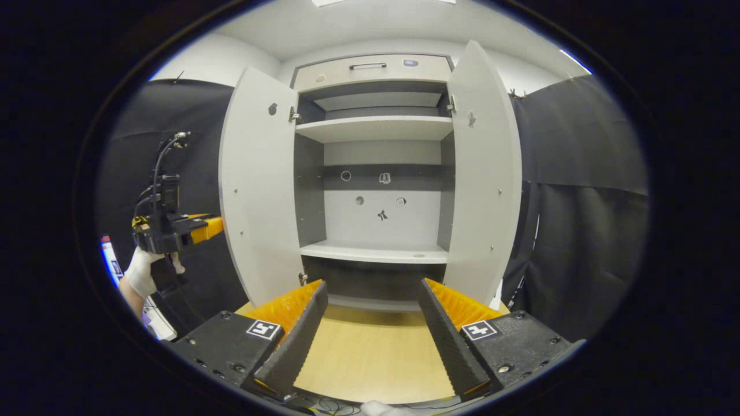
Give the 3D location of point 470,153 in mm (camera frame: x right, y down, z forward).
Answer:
(203, -136, 324)

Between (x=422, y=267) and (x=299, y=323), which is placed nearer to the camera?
(x=299, y=323)

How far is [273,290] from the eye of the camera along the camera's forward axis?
410 mm

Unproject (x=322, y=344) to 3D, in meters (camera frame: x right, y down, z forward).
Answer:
(-0.184, 0.567, 0.517)

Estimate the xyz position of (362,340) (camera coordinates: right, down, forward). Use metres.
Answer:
(-0.035, 0.559, 0.556)

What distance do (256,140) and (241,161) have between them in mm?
73

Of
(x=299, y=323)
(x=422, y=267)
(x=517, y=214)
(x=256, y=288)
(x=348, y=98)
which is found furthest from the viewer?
(x=422, y=267)

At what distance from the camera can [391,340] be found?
549 millimetres

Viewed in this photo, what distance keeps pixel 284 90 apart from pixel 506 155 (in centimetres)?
54.3

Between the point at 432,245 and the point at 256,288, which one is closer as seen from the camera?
the point at 256,288

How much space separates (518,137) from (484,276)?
0.250 meters

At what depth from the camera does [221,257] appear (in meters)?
0.832

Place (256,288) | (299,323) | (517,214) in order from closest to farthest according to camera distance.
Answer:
(299,323)
(517,214)
(256,288)

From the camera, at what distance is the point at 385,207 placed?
2.572 feet

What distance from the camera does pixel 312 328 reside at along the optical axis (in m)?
0.097

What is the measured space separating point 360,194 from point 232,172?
0.559 m

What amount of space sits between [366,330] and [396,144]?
877 mm

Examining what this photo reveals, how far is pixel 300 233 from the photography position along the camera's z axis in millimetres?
592

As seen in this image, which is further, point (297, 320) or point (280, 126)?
point (280, 126)

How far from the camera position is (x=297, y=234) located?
1.844 ft

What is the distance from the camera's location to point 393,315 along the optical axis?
0.718 m

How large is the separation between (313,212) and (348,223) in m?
0.187

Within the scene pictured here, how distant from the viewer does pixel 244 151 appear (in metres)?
0.290
